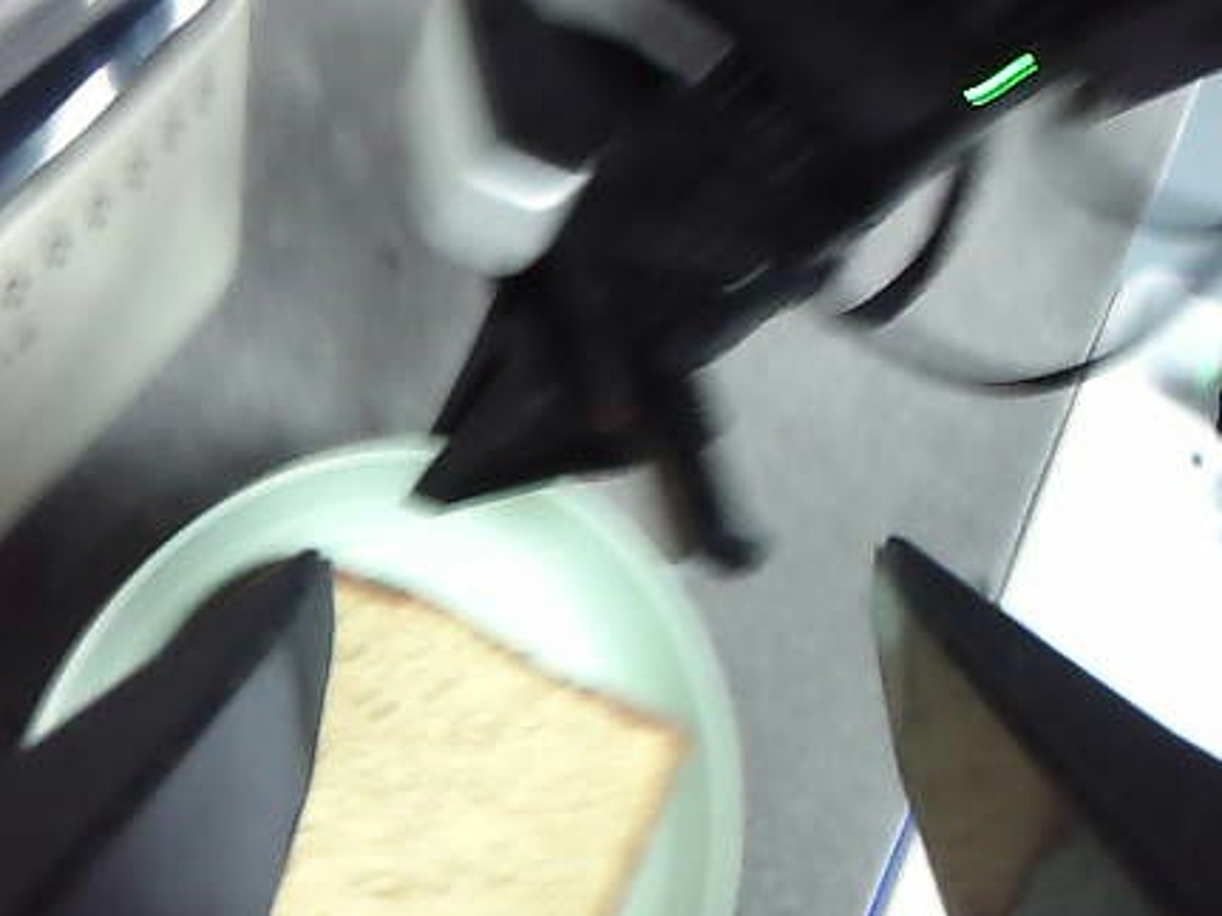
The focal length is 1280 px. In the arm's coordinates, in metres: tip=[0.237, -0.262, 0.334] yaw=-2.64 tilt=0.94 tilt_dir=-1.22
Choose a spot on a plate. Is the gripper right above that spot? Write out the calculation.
Plate: at (545, 568)
Going straight down, the gripper lands at: (420, 901)
Error right in the image ≈ 0.030 m
Error up in the image ≈ 0.087 m
Image right, in the arm's axes = (cos(yaw), sin(yaw)) = (cos(-2.64), sin(-2.64)) = (-0.877, -0.481)
Image up, in the arm's axes = (-sin(yaw), cos(yaw)) = (0.481, -0.877)
Move = error right × image right + error up × image up = 0.030 × (-0.877, -0.481) + 0.087 × (0.481, -0.877) = (0.016, -0.091) m
Target = tip + move = (0.237, -0.262) + (0.016, -0.091) = (0.253, -0.353) m
Length of the move = √(0.016² + (-0.091)²) = 0.092 m
Lined up (within 0.02 m)? 0.092 ≥ 0.02, so no
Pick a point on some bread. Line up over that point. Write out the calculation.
Bread: at (489, 795)
Going straight down, the gripper lands at: (420, 901)
Error right in the image ≈ 0.016 m
Error up in the image ≈ 0.024 m
Image right, in the arm's axes = (cos(yaw), sin(yaw)) = (cos(-2.64), sin(-2.64)) = (-0.877, -0.481)
Image up, in the arm's axes = (-sin(yaw), cos(yaw)) = (0.481, -0.877)
Move = error right × image right + error up × image up = 0.016 × (-0.877, -0.481) + 0.024 × (0.481, -0.877) = (-0.002, -0.029) m
Target = tip + move = (0.237, -0.262) + (-0.002, -0.029) = (0.235, -0.291) m
Length of the move = √((-0.002)² + (-0.029)²) = 0.029 m
Lined up before moving (within 0.02 m)? 0.029 ≥ 0.02, so no
